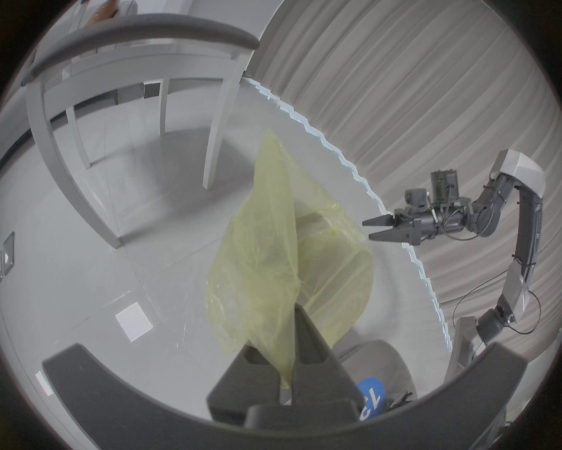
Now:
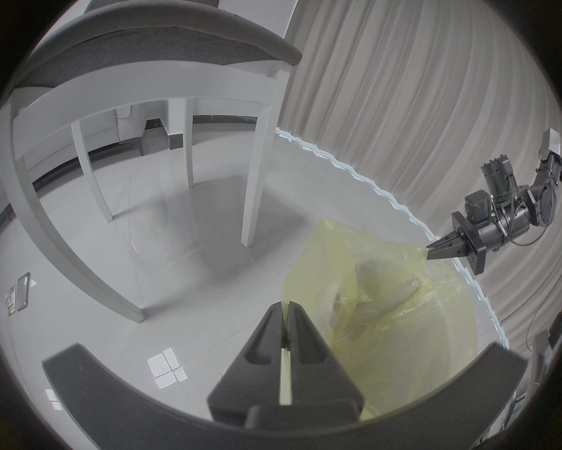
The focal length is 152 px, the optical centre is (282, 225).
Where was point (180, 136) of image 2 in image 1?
[156, 87]
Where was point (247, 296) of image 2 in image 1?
[203, 227]
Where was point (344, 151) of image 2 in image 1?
[318, 118]
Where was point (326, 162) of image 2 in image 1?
[299, 125]
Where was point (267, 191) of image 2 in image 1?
[231, 144]
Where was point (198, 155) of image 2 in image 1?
[171, 105]
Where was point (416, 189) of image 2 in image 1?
[378, 166]
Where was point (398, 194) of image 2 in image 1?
[361, 167]
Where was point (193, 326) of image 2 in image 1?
[160, 248]
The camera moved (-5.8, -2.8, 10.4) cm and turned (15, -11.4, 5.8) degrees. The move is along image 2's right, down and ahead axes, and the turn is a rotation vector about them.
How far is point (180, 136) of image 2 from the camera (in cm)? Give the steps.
In image 1: (156, 87)
Lens distortion: too large to triangulate
Depth ≈ 74.5 cm
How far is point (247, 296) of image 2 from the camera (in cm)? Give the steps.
In image 1: (203, 227)
Lens distortion: too large to triangulate
Depth ≈ 33.4 cm
